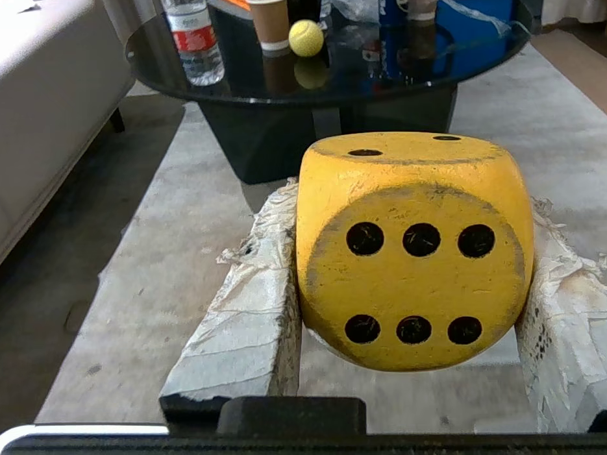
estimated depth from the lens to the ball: 77.3 centimetres
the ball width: 6.7 centimetres
